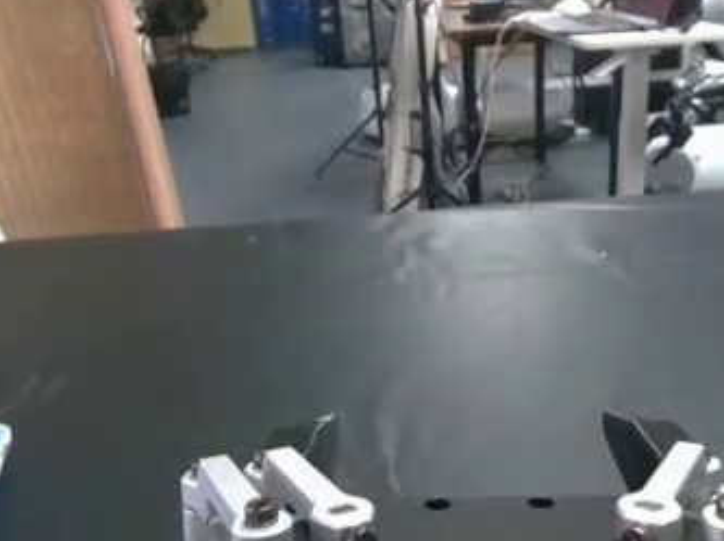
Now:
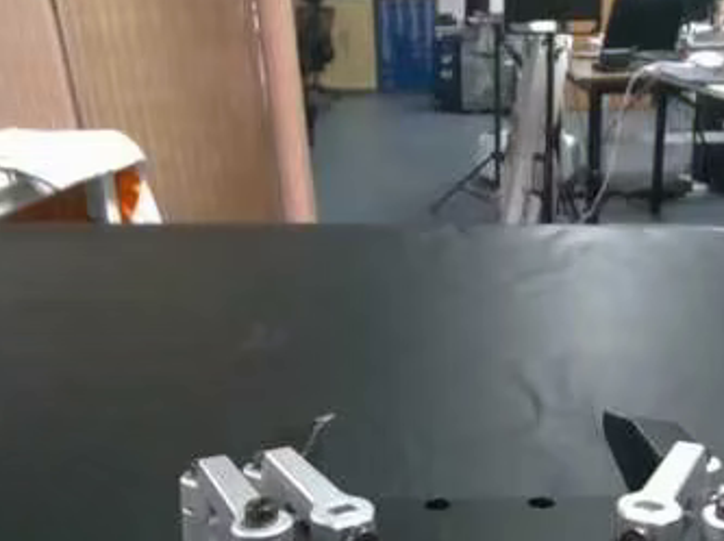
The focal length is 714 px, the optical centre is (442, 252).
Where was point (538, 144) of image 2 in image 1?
[414, 101]
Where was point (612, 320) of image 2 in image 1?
[429, 333]
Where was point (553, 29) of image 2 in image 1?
out of view
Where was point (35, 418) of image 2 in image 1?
out of view
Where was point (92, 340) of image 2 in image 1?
out of view
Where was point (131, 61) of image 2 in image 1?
out of view
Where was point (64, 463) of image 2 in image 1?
out of view
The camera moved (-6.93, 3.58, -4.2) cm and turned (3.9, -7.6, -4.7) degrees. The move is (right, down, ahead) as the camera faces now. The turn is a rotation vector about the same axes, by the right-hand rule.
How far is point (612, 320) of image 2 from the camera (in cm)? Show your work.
Match in image 1: (429, 333)
Lens distortion: small
With the camera's turn undone = (429, 333) rotated by (-3.9, 7.6, 4.7) degrees = (516, 386)
Disparity in x = 516 − 612 = -96 px
Pixels from centre = 516 − 442 = 74 px
Depth = (focal length × move right − pixels from centre × move ahead) ÷ disparity = (714 × (-6.93) − 74 × (-4.2)) ÷ (-96) = (-4948.02 − (-310.8)) ÷ (-96) = -4637.22 ÷ (-96) = 48.3 cm
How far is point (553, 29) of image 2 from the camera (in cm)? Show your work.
Match in image 1: out of view, so can't triangulate
Depth ≈ 229.3 cm
